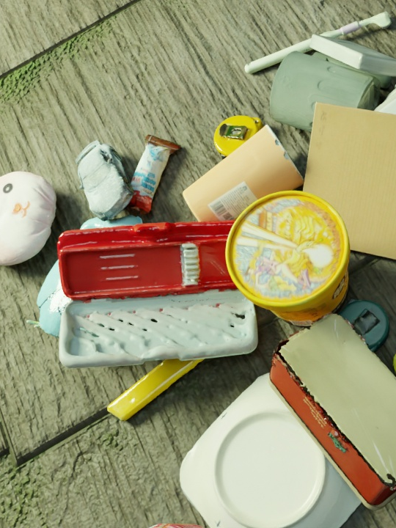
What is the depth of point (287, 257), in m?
0.62
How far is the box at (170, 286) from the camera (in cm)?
70.8
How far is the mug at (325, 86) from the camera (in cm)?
77.9
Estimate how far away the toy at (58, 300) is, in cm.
76.1
